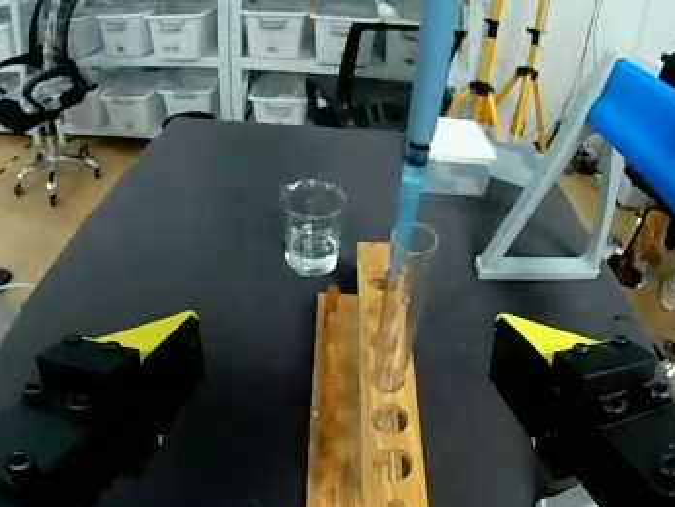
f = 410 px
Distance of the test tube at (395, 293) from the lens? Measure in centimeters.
18.8
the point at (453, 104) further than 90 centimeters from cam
yep
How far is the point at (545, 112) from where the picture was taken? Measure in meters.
2.234
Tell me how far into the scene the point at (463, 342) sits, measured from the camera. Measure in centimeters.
38.0
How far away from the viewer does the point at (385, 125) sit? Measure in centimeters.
142.7
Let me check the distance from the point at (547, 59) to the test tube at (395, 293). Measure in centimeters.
247.8
